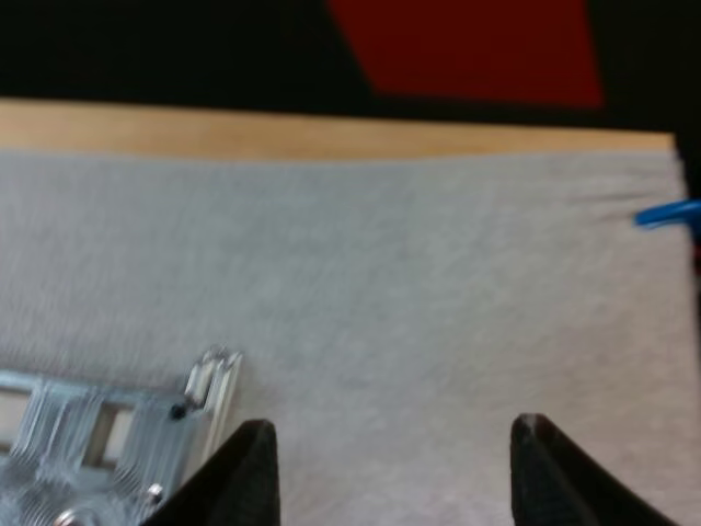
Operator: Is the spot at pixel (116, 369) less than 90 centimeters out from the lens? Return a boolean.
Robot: True
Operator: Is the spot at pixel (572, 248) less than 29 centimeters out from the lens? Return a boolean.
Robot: False
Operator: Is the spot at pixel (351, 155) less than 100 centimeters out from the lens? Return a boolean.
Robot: True
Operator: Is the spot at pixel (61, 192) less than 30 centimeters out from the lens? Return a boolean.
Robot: False
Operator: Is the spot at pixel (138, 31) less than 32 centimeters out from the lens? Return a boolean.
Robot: False
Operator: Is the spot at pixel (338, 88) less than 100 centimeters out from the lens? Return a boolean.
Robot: True
